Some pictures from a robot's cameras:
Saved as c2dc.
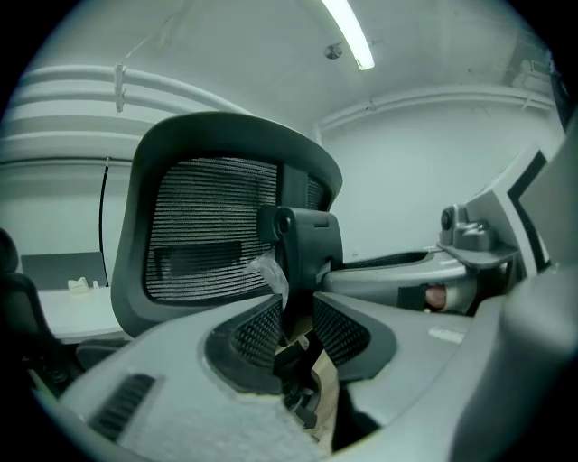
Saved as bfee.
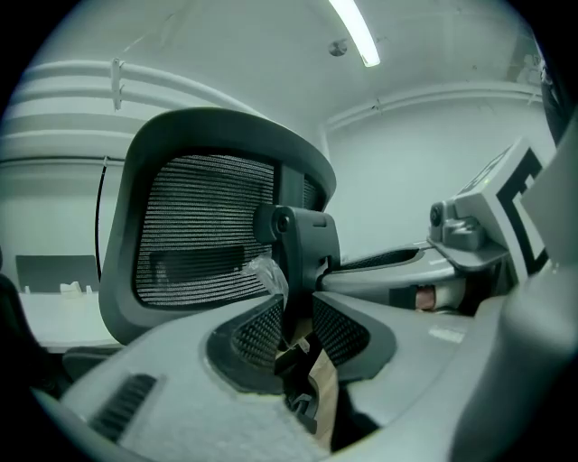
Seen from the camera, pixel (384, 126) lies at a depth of 1.5 m.
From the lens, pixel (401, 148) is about 1.4 m away.
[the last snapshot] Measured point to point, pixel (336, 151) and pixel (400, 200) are 1.3 m apart.
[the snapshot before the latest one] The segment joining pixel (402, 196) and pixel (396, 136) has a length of 0.9 m.
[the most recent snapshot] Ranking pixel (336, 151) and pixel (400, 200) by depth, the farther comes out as pixel (336, 151).
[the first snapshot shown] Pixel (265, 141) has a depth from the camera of 0.1 m.
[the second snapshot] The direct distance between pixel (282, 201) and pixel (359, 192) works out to 2.1 m.
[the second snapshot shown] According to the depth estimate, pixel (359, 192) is 1.8 m from the camera.
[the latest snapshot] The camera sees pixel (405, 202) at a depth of 1.4 m.
